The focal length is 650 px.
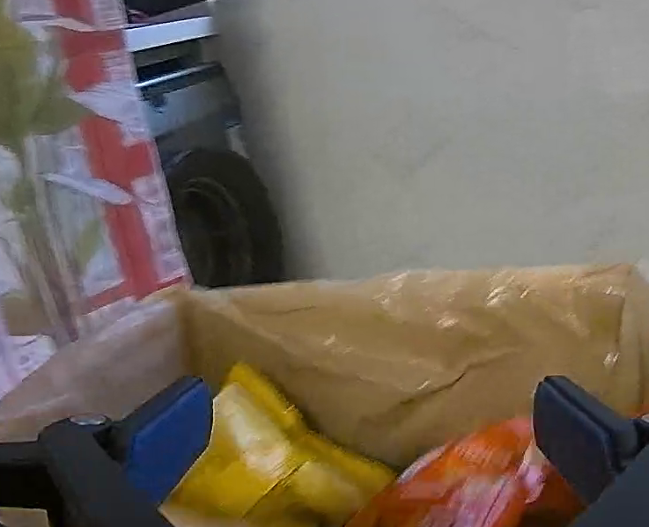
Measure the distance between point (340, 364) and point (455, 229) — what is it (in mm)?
1112

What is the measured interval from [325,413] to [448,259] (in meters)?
1.123

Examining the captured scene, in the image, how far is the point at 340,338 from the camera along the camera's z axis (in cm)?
36.9

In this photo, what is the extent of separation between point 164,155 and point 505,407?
104.1 centimetres

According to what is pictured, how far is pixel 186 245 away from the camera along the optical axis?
1320mm

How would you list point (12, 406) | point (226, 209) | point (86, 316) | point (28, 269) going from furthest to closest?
point (226, 209) > point (86, 316) > point (28, 269) > point (12, 406)

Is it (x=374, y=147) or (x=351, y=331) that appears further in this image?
(x=374, y=147)

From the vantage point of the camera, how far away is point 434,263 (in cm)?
148.6

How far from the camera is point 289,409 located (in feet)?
1.241

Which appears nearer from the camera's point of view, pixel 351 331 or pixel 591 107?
pixel 351 331

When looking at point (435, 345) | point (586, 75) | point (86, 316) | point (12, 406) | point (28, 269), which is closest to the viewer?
point (12, 406)

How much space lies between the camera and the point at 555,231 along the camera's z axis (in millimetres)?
1355

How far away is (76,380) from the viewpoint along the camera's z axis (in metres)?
0.333

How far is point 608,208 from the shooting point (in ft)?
4.241

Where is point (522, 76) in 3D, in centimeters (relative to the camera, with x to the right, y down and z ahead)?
(40.4, -38.2, 126.6)

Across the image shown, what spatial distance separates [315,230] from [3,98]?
0.978m

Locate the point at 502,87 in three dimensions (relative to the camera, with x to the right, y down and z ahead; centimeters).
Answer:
(36.6, -36.4, 129.1)

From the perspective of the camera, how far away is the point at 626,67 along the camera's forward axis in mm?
1175

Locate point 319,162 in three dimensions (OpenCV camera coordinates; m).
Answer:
(-0.013, -0.233, 1.505)

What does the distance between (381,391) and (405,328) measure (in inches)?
1.59

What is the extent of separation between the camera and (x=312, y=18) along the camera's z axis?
1.392 metres

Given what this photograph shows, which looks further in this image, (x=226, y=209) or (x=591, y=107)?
(x=226, y=209)

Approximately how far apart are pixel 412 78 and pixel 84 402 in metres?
1.170
